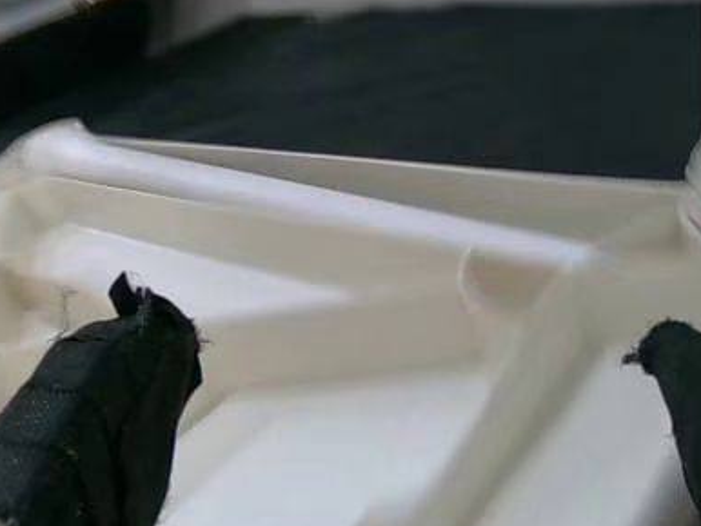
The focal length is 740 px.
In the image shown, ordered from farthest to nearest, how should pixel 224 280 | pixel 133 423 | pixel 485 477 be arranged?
pixel 224 280 > pixel 485 477 > pixel 133 423

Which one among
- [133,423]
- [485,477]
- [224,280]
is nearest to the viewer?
[133,423]

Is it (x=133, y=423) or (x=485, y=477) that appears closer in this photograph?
(x=133, y=423)

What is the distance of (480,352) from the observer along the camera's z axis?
20.6 centimetres

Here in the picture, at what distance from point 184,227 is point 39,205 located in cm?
12.6

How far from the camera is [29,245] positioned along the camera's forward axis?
379mm

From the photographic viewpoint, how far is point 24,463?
0.211 ft

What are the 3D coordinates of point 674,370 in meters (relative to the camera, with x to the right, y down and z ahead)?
(0.042, 0.014, 0.095)

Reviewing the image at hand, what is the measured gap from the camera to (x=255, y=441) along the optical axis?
21.2 cm

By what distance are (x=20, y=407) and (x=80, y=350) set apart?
10mm

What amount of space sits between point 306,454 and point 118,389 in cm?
12.8

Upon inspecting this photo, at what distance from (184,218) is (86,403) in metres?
0.253

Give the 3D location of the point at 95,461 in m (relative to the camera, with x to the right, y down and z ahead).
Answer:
(-0.024, 0.019, 0.071)

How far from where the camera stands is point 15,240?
387mm

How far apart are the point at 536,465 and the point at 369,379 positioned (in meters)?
0.064

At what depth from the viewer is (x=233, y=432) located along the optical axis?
0.219 m

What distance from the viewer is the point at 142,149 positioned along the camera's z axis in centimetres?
37.4

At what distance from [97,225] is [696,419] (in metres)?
0.329

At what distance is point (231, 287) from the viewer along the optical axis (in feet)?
0.905

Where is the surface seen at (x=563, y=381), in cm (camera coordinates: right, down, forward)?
(5.3, 3.0, 18.3)

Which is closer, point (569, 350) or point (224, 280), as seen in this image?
point (569, 350)

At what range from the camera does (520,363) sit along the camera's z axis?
0.181m

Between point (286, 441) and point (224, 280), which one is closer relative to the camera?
point (286, 441)
